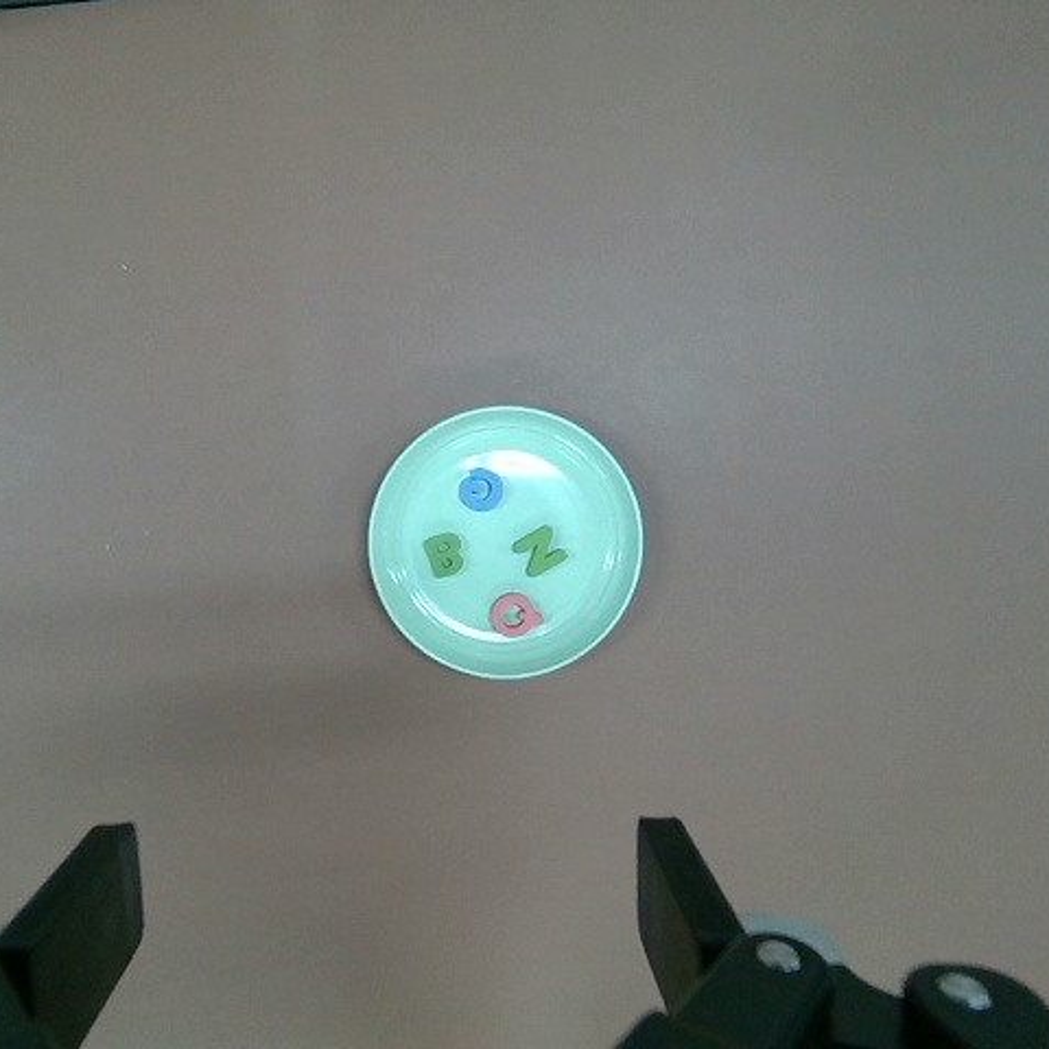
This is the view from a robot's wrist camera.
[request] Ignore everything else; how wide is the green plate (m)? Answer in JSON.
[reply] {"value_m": 0.196}
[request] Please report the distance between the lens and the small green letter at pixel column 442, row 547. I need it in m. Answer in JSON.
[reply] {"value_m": 0.632}
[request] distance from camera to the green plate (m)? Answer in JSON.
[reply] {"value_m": 0.632}
